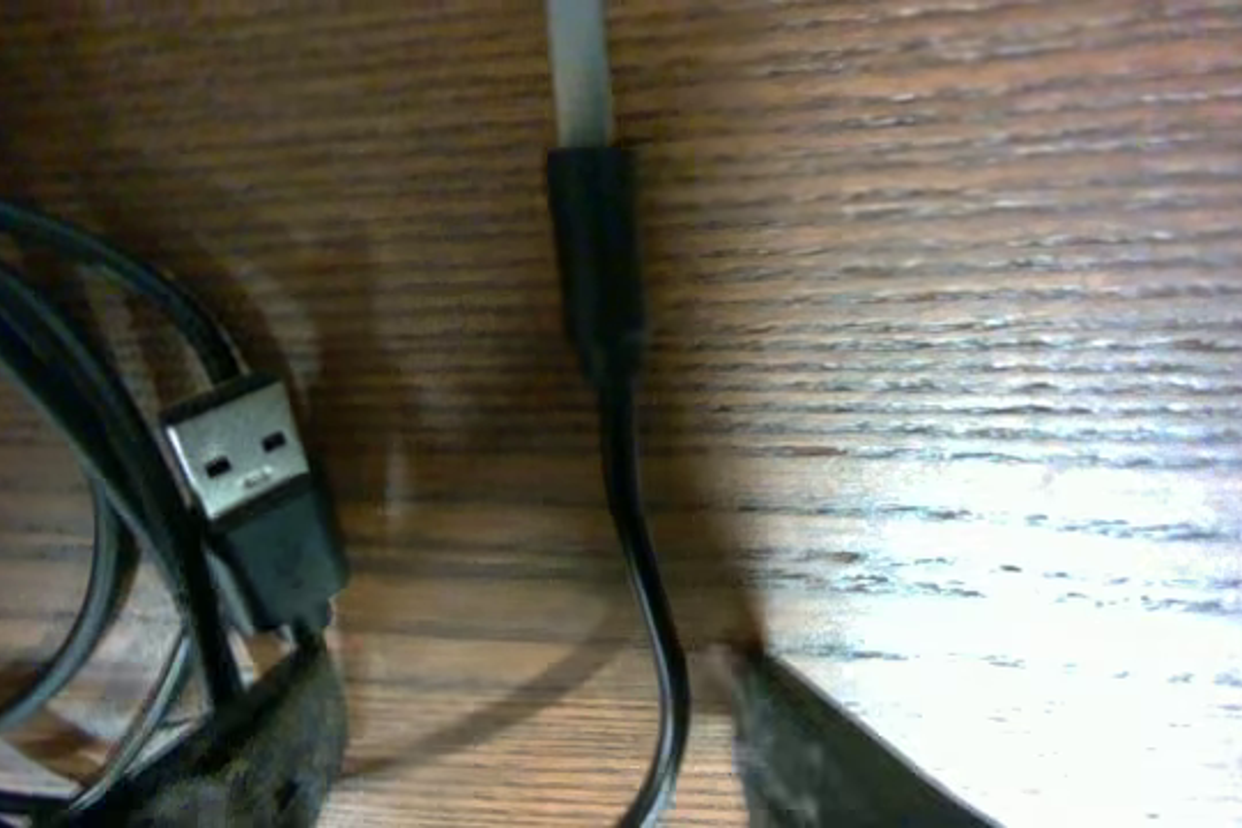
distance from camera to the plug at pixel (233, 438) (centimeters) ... 8.2
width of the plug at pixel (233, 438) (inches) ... 0.5
